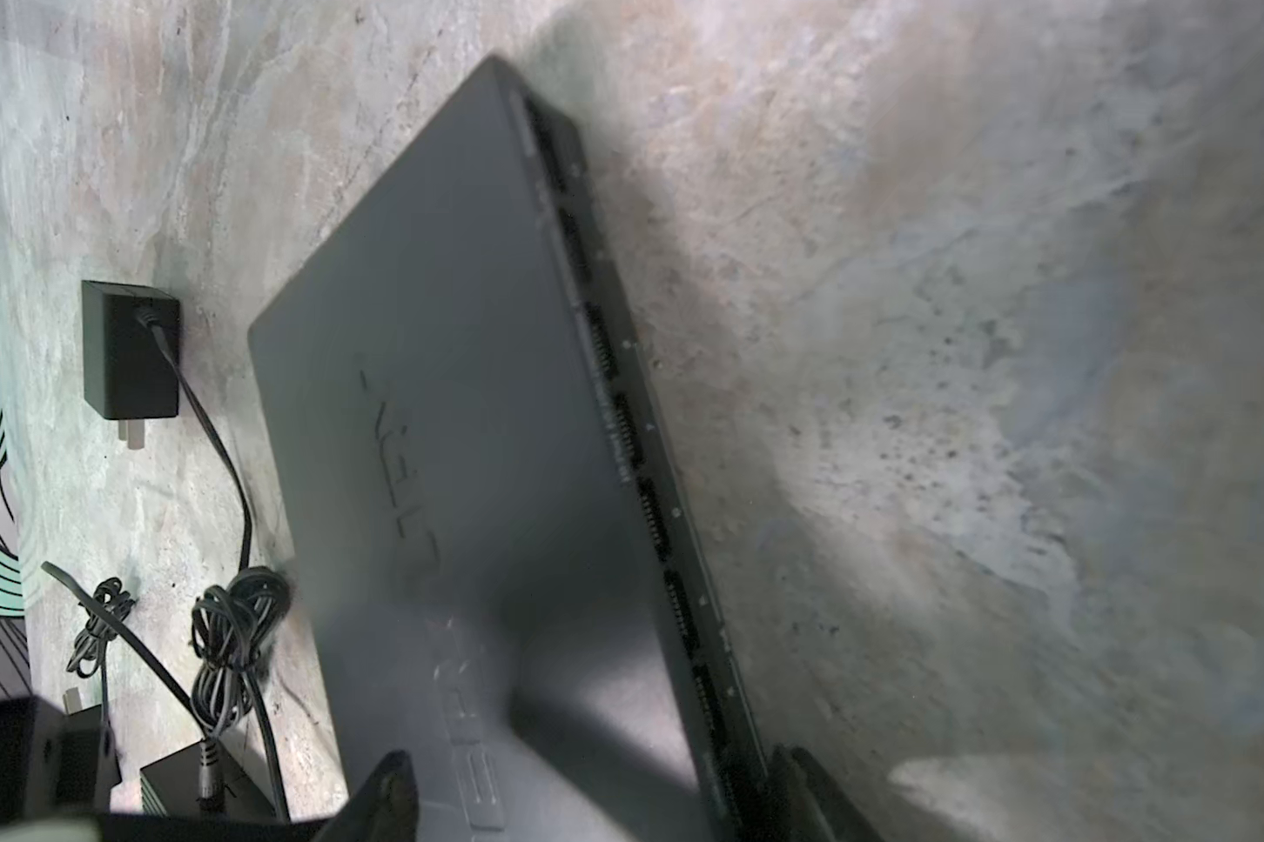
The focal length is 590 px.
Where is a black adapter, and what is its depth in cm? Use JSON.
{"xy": [131, 389], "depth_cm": 24.1}
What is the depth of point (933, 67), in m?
0.079
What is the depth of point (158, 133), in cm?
24.9
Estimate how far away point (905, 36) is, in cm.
8.0
